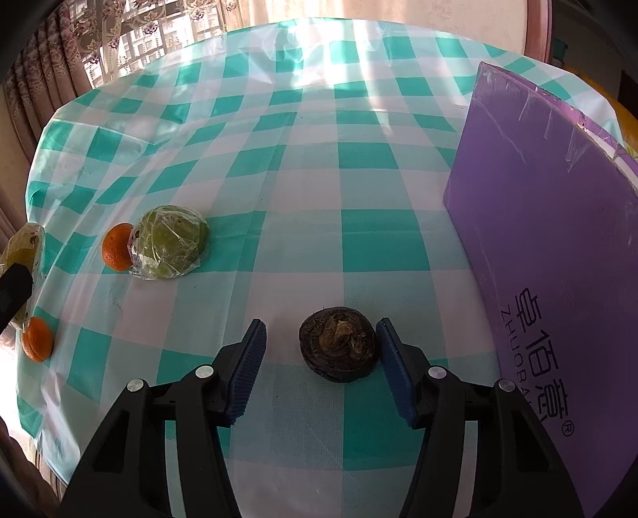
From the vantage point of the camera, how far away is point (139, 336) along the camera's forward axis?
132 millimetres

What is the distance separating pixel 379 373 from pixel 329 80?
47.4 cm

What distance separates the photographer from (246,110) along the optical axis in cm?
35.4

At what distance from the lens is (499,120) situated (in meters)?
0.085

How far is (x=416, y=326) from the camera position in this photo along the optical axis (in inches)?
5.01

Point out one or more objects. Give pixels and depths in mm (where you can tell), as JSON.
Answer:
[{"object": "dark brown fruit", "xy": [338, 343], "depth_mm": 102}, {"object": "purple box", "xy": [550, 222]}]

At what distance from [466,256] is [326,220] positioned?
0.343 feet

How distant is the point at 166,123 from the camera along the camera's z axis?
343mm

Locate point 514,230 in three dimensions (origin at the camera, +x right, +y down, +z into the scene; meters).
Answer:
(0.091, -0.016, 0.089)

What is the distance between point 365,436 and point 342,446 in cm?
1.2

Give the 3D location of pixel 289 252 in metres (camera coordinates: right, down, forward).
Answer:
(-0.021, -0.008, 0.162)

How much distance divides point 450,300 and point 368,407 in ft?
0.260

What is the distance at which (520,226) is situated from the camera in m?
0.084

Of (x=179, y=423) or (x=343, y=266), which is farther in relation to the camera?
(x=343, y=266)

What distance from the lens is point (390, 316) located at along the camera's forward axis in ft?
0.433

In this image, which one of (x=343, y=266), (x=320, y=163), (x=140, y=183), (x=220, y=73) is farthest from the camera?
(x=220, y=73)

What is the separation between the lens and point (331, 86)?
0.362 meters

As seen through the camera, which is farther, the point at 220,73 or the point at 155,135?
the point at 220,73
